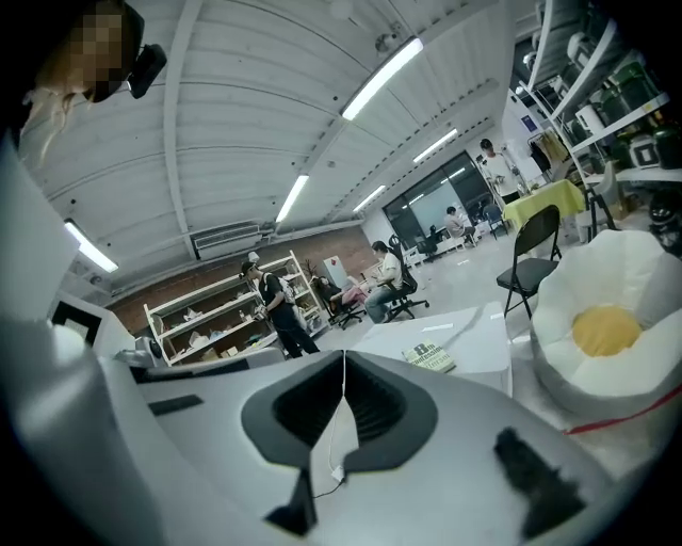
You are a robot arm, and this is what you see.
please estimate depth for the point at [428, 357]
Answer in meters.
around 0.63m
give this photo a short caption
fisheye view of a busy workshop office
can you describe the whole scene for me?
a wide, tilted view shows a large room with a white ceiling, strip lights and shelves along the sides. several people are standing or sitting in the background, some of them on office chairs. on the right there's a black folding chair, a table with a yellow-green cloth and a flower-shaped cushion with a yellow middle.
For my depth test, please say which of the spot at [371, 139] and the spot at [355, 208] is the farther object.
the spot at [355, 208]
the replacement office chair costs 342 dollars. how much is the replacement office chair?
it costs 342 dollars.
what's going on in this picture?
it's a fisheye view from a gripper in a bright workshop-style office where a few people are sitting or standing around.
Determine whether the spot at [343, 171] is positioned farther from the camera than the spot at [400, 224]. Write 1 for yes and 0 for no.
0
